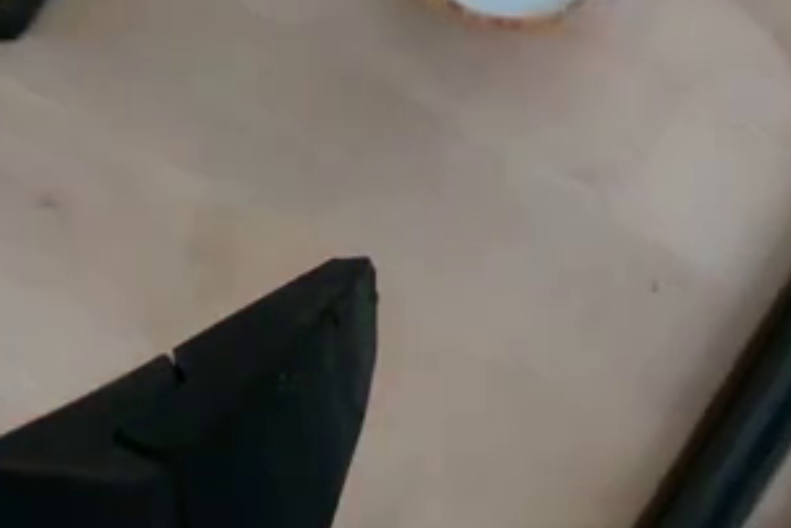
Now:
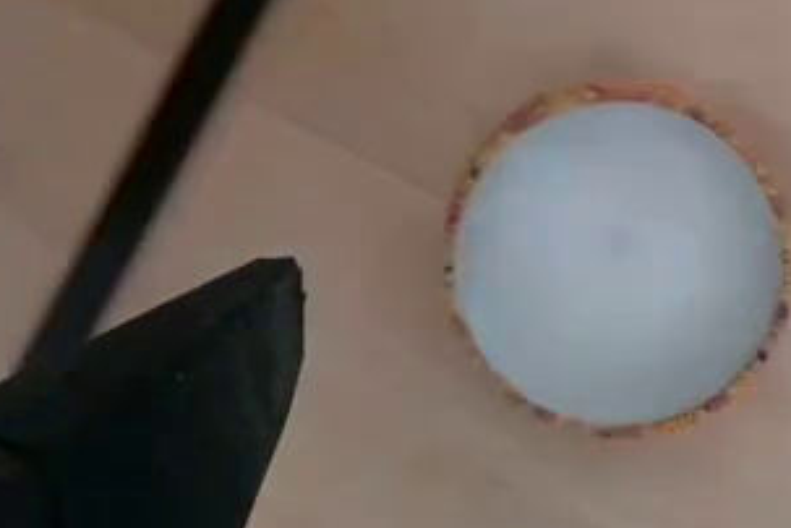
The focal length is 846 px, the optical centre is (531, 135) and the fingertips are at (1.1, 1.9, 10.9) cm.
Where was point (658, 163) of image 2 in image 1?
out of view
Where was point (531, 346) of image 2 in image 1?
out of view
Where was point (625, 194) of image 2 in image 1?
out of view
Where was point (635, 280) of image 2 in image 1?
out of view
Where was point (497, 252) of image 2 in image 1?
out of view
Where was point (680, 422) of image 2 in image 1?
[549, 21]
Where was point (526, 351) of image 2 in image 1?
out of view
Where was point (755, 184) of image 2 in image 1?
out of view
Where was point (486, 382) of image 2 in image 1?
out of view
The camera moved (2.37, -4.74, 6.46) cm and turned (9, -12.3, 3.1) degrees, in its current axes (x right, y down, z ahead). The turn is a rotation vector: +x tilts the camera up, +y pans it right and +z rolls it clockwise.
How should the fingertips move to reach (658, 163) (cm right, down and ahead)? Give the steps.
Same point in image 1: out of view, so can't triangulate
Estimated depth ≈ 14.7 cm
Right of the camera = (x − centre x) × depth ÷ focal length = (658 − 531) × 14.7 ÷ 846 = 2.2 cm
Down from the camera = (y − centre y) × depth ÷ focal length = (163 − 135) × 14.7 ÷ 846 = 0.5 cm
Offset = (right, down, depth) − fingertips = (2.2, 0.5, 14.7) − (1.1, 1.9, 10.9) = (1.1, -1.4, 3.8) cm
Would the fingertips close on that exact spot? no
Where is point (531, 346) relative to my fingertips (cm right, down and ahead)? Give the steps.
Same point in image 1: out of view, so can't triangulate
Estimated depth ≈ 14.7 cm
Right of the camera = (x − centre x) × depth ÷ focal length = (531 − 531) × 14.7 ÷ 846 = 0.0 cm
Down from the camera = (y − centre y) × depth ÷ focal length = (346 − 135) × 14.7 ÷ 846 = 3.7 cm
Offset = (right, down, depth) − fingertips = (0.0, 3.7, 14.7) − (1.1, 1.9, 10.9) = (-1.1, 1.8, 3.8) cm
Would the fingertips close on that exact spot? no
